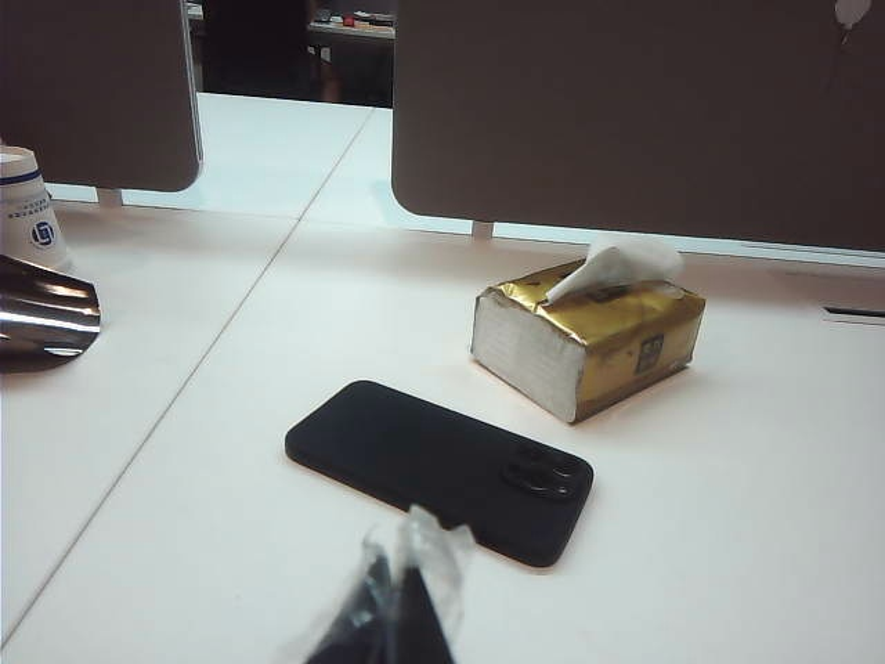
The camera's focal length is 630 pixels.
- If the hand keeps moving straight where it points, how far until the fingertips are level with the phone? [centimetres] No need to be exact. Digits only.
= 19
